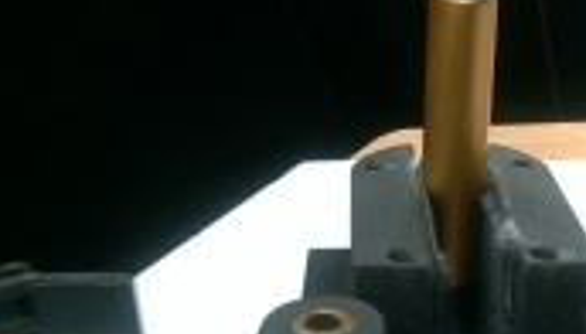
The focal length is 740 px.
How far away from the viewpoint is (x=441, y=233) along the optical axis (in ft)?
0.339

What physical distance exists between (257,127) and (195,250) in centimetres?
88.4

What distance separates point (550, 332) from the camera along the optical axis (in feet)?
0.256

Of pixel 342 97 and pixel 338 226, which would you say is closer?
pixel 338 226

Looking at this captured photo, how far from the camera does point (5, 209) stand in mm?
1148

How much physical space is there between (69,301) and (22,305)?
0.053 feet

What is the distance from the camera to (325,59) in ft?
5.011

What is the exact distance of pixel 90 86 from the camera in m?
1.239

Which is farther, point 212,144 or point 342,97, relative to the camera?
point 342,97

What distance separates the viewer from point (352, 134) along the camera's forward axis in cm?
157.5

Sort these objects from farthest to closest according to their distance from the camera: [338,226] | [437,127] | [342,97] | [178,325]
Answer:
1. [342,97]
2. [338,226]
3. [178,325]
4. [437,127]

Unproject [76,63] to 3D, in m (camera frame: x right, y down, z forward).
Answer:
(-0.332, -0.159, 1.229)

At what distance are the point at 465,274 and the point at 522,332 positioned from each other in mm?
24

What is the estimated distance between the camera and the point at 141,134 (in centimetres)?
128.5

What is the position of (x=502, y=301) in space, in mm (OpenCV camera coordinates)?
(24, 15, 82)

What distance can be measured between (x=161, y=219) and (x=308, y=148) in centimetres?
35.3

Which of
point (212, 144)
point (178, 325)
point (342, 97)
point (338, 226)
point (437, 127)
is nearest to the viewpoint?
point (437, 127)

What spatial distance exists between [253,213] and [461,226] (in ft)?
1.567

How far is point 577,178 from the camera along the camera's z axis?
0.424m

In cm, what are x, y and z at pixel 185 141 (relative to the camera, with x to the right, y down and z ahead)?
(-18.1, -4.2, 133.4)

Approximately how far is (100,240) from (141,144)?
0.173 meters

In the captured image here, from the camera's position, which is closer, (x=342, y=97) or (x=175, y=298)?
(x=175, y=298)

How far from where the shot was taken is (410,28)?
1504mm
